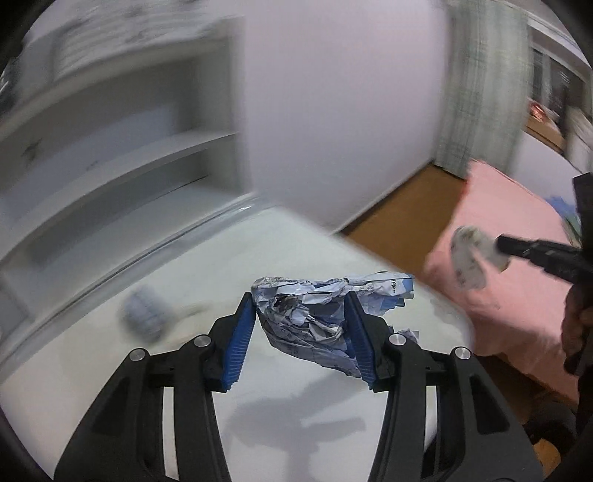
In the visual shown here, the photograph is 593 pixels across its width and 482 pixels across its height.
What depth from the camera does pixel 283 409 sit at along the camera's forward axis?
0.523ft

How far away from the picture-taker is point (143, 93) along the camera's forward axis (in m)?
0.285

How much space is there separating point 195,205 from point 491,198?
1520mm

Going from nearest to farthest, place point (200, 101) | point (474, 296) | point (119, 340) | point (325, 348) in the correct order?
point (325, 348)
point (119, 340)
point (200, 101)
point (474, 296)

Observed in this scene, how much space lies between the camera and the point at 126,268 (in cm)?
27.0

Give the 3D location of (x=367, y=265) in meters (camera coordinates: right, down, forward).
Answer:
(0.094, 0.034, 0.296)

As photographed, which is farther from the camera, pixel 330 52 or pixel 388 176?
pixel 388 176

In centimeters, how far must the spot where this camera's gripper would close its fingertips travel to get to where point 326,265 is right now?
16.8

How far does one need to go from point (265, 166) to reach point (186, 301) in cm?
49.5

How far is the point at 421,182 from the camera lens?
6.669 ft

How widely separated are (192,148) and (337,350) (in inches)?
13.01

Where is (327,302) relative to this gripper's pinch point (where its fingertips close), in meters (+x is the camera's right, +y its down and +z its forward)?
(0.016, -0.001, -0.012)

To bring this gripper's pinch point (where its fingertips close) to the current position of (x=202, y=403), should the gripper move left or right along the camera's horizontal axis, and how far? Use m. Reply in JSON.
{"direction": "left", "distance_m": 0.026}

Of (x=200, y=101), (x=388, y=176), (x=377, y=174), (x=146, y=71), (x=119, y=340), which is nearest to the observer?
(x=119, y=340)

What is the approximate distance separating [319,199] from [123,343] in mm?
865

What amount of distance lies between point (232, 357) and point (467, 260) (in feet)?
0.859

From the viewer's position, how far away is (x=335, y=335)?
106mm

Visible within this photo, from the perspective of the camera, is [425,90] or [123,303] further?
[425,90]

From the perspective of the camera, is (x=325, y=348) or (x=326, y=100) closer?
(x=325, y=348)

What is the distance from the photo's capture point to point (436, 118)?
1.778m

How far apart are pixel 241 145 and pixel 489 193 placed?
59.04 inches

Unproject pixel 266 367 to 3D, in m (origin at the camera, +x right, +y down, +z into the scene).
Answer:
(-0.029, 0.120, 0.191)

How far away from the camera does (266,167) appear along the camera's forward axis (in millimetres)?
646

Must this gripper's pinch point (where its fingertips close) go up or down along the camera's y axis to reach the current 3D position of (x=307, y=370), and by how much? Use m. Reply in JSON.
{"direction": "down", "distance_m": 0.088}

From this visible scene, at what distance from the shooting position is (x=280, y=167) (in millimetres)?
688

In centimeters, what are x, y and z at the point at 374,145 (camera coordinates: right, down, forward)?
(40.2, -49.6, 107.3)

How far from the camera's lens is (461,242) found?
0.692 ft
